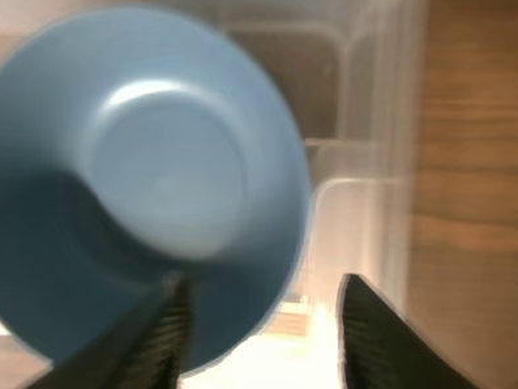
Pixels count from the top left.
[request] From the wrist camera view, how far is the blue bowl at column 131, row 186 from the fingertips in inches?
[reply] 7.9
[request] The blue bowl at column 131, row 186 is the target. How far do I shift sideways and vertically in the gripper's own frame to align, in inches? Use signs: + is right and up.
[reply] (-3.3, -2.5)
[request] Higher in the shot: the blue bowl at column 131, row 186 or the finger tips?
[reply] the blue bowl at column 131, row 186
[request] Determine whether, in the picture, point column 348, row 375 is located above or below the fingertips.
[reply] below
